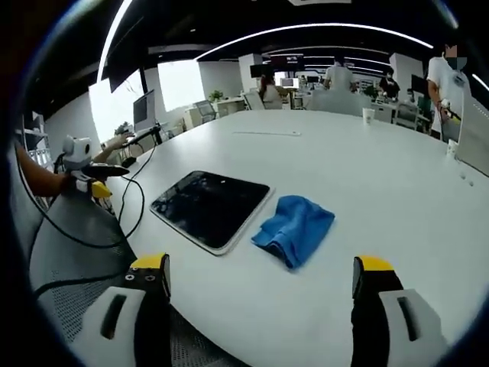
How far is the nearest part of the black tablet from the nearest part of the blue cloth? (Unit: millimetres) 24 mm
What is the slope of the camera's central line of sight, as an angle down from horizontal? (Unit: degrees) 32 deg
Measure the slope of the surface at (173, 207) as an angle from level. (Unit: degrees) 1 deg
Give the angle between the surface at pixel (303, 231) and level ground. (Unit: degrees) 40 deg
